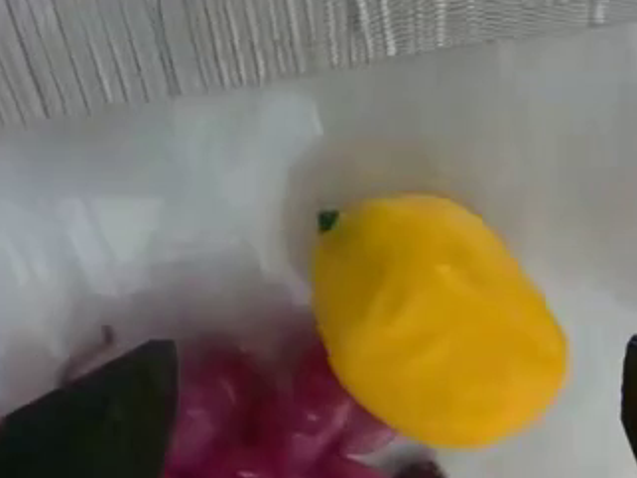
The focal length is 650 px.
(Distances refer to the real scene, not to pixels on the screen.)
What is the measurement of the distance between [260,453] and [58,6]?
106mm

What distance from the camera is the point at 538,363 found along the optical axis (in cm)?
14.3

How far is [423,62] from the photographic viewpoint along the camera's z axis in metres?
0.155

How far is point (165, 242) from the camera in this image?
158 millimetres

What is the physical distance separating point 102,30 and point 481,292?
0.098m

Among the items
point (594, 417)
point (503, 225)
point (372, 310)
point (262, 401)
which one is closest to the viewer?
point (372, 310)

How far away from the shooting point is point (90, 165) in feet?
0.485

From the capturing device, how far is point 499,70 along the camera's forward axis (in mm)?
159

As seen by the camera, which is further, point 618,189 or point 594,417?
point 594,417

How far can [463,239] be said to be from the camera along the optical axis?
0.144 m

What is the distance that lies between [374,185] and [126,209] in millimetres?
60

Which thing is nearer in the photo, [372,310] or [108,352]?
[372,310]

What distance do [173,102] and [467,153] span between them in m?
0.074

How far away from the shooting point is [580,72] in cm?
16.4

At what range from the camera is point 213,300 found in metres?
0.166

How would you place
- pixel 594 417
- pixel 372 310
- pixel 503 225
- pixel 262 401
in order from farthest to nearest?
pixel 594 417 → pixel 503 225 → pixel 262 401 → pixel 372 310

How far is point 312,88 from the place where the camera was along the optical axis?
0.497 ft

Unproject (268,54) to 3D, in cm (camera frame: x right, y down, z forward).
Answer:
(-1.1, -4.1, 14.7)

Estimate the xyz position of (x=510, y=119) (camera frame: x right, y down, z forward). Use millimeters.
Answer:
(50, -31, 165)

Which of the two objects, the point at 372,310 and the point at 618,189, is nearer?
the point at 372,310

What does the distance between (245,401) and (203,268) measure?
0.034 metres

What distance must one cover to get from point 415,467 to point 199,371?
0.269 ft

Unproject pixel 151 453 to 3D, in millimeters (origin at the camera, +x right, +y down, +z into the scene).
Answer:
(-24, 31, 95)
